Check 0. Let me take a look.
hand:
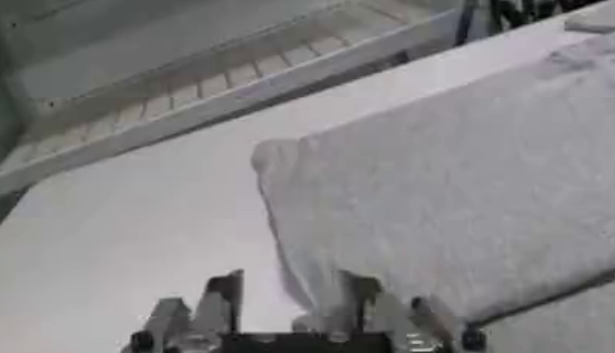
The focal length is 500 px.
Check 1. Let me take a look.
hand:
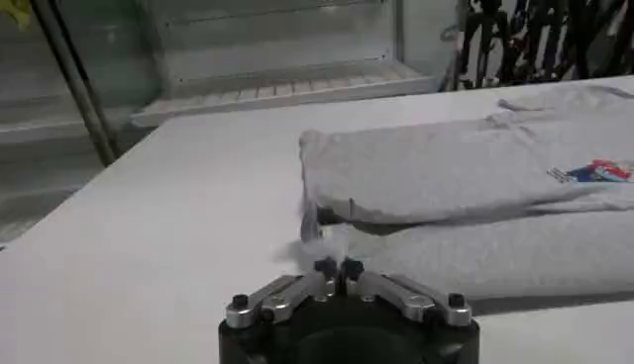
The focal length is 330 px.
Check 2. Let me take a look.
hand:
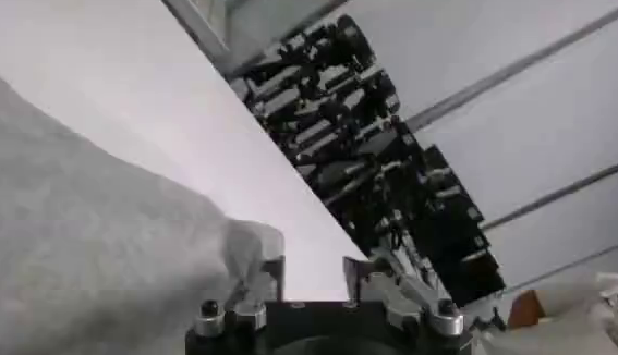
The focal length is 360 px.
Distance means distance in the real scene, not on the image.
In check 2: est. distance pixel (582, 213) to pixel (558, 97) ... 1.164 m
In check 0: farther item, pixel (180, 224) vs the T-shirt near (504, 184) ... pixel (180, 224)
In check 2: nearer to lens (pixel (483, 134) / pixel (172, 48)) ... pixel (172, 48)
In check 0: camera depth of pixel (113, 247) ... 0.378 m
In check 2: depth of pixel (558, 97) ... 2.077 m
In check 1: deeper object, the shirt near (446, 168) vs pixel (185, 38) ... pixel (185, 38)
